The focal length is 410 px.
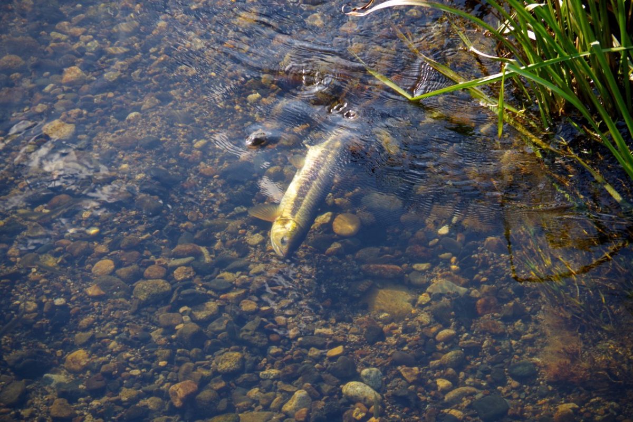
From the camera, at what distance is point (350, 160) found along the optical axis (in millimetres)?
4301

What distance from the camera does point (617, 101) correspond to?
2.37 meters

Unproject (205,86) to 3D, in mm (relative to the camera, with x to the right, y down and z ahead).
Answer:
(-1437, -1618, 5270)

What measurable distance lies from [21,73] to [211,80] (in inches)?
118

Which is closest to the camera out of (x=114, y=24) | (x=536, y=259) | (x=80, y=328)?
(x=536, y=259)

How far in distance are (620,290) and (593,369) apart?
2.32 ft

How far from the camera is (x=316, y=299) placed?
4219mm

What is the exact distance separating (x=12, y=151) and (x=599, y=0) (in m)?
6.15

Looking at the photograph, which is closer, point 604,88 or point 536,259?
point 604,88

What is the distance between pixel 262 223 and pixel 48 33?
192 inches

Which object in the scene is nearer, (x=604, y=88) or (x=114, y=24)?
(x=604, y=88)

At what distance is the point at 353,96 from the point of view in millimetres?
4441

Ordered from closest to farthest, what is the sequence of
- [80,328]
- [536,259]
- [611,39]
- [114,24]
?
[611,39] → [536,259] → [80,328] → [114,24]

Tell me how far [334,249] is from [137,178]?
8.51 feet

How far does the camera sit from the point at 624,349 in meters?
3.18

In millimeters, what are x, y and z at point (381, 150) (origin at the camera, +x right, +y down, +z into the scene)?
(663, -617, 4125)

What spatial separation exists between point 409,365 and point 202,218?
9.04ft

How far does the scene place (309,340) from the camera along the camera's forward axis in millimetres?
4027

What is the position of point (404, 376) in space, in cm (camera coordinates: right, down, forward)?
(83, 155, 380)

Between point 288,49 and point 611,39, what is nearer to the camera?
point 611,39

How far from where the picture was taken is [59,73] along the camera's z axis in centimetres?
592

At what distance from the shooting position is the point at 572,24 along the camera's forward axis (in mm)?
2744

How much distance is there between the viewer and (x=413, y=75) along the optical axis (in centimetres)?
430
